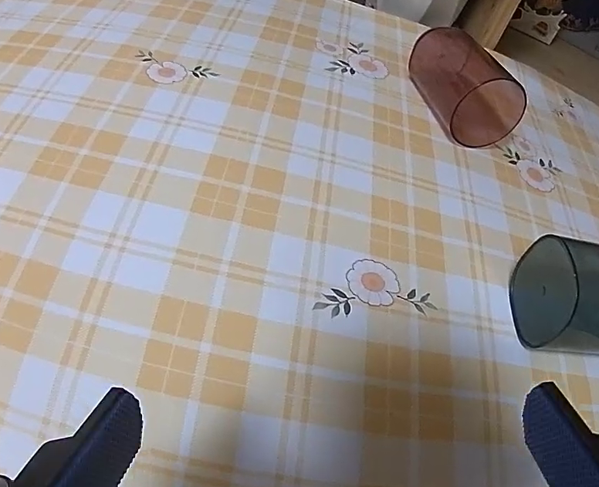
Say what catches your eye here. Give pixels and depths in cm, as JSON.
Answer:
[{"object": "checked tablecloth", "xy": [179, 203], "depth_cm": 26.2}]

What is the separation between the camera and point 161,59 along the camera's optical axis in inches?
13.39

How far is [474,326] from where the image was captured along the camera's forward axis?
25.9 centimetres

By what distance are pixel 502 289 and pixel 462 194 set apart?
0.259 ft

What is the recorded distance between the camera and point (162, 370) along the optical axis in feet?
0.670

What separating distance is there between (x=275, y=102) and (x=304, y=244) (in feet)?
0.417

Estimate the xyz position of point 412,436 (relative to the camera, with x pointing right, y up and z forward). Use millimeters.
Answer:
(54, -93, 211)

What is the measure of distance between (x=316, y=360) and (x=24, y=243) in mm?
165

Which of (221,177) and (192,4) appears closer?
(221,177)

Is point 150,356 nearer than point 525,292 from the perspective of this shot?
Yes

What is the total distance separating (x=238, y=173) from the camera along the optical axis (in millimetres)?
286

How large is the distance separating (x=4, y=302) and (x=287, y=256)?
15.3 cm

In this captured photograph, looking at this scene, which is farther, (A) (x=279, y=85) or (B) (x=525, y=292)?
(A) (x=279, y=85)

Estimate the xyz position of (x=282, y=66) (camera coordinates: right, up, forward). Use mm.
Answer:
(-15, 144, 368)

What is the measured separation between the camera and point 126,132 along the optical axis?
0.938ft

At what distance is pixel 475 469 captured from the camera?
0.206 meters

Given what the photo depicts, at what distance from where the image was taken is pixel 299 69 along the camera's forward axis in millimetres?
371

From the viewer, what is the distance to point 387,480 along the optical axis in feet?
0.641
